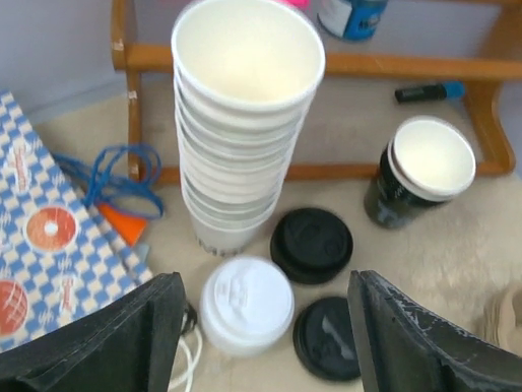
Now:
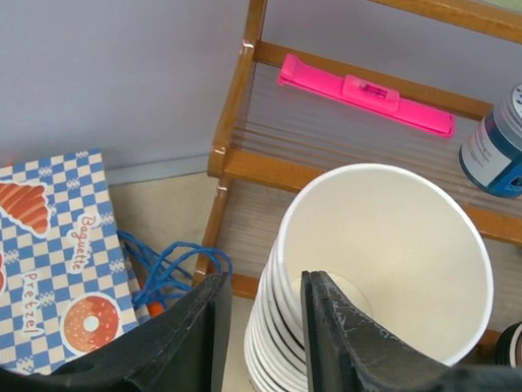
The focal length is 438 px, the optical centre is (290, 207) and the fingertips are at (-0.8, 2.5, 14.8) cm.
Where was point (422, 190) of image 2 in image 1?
[270, 8]
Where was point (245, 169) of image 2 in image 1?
[145, 57]
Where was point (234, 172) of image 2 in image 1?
[136, 62]
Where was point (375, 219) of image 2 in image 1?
[245, 45]
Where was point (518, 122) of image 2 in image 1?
out of view
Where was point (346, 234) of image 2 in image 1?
[228, 62]
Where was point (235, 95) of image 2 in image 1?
[119, 1]
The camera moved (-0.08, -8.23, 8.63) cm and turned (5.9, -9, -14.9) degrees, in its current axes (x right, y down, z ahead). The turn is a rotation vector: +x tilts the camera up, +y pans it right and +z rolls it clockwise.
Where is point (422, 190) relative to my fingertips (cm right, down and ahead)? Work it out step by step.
Match in image 1: (270, 8)
Lens distortion: small
Without the rotation = (270, 8) rotated by (-5.9, 9, 14.9) degrees = (383, 68)
Shift in y = 68 - 190 = -122 px
Pixels from centre = 68 - 207 = -139 px
Depth = (focal length * move down - pixels from centre * move ahead) / shift = (438 * (-8.23) - (-139) * 8.63) / (-122) = (-3604.74 - (-1199.57)) / (-122) = -2405.17 / (-122) = 19.7 cm
Right of the camera = (x - centre x) * depth / focal length = (422 - 290) * 19.7 / 438 = 5.9 cm
Down from the camera = (y - centre y) * depth / focal length = (190 - 207) * 19.7 / 438 = -0.8 cm
From the fingertips = (right, down, depth) - fingertips = (5.9, -0.8, 19.7) - (-0.8, 2.5, 14.8) = (6.7, -3.3, 4.9) cm
Between the fingers? no
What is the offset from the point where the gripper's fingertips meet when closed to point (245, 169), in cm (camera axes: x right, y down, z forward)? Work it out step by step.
Match in image 1: (145, 57)
Lens distortion: small
Without the rotation = (145, 57) rotated by (-5.9, 9, 14.9) degrees = (255, 88)
Shift in y = 88 - 169 = -81 px
Pixels from centre = 88 - 207 = -119 px
Depth = (focal length * move down - pixels from centre * move ahead) / shift = (438 * (-8.23) - (-119) * 8.63) / (-81) = (-3604.74 - (-1026.97)) / (-81) = -2577.77 / (-81) = 31.8 cm
Right of the camera = (x - centre x) * depth / focal length = (245 - 290) * 31.8 / 438 = -3.3 cm
Down from the camera = (y - centre y) * depth / focal length = (169 - 207) * 31.8 / 438 = -2.8 cm
From the fingertips = (right, down, depth) - fingertips = (-3.3, -2.8, 31.8) - (-0.8, 2.5, 14.8) = (-2.5, -5.3, 17.0) cm
Between the fingers? no
